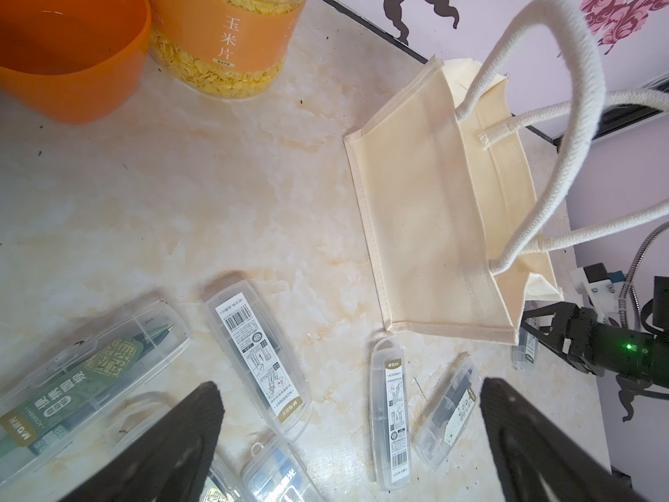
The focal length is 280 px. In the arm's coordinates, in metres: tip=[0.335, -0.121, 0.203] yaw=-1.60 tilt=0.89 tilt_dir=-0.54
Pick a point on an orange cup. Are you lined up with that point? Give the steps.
Orange cup: at (62, 53)
Where the gripper would land if lowered vertically: (242, 356)
Error right in the picture: about -0.159 m
Error up in the picture: about 0.221 m
Picture right, in the arm's axes = (cos(yaw), sin(yaw)) = (cos(-1.60), sin(-1.60)) = (-0.029, -1.000)
Picture up, in the arm's axes = (-sin(yaw), cos(yaw)) = (1.000, -0.029)
Move = error right * picture right + error up * picture up = -0.159 * (-0.029, -1.000) + 0.221 * (1.000, -0.029) = (0.226, 0.153) m
Goal = tip + move = (0.335, -0.121) + (0.226, 0.153) = (0.561, 0.032) m
Distance to move = sqrt(0.226^2 + 0.153^2) = 0.273 m
Lined up (within 0.02 m)? 0.273 >= 0.02, so no
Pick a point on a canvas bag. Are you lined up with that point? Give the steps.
Canvas bag: at (452, 211)
Where the gripper would land if lowered vertically: (242, 356)
Error right in the picture: about 0.142 m
Error up in the picture: about 0.112 m
Picture right, in the arm's axes = (cos(yaw), sin(yaw)) = (cos(-1.60), sin(-1.60)) = (-0.029, -1.000)
Picture up, in the arm's axes = (-sin(yaw), cos(yaw)) = (1.000, -0.029)
Move = error right * picture right + error up * picture up = 0.142 * (-0.029, -1.000) + 0.112 * (1.000, -0.029) = (0.108, -0.145) m
Goal = tip + move = (0.335, -0.121) + (0.108, -0.145) = (0.443, -0.266) m
Distance to move = sqrt(0.108^2 + (-0.145)^2) = 0.181 m
Lined up (within 0.02 m)? 0.181 >= 0.02, so no
